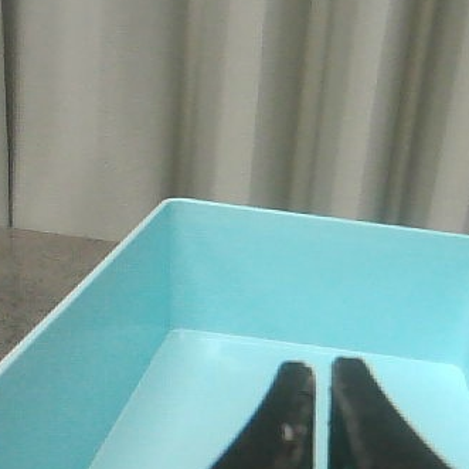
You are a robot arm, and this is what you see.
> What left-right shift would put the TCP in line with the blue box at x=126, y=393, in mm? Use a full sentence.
The lateral move that lines the hand up with the blue box at x=126, y=393 is 115 mm left.
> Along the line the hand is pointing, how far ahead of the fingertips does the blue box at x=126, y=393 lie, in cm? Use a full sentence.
Along the gripper's pointing direction, the blue box at x=126, y=393 lies ahead of the fingertips by 27.5 cm.
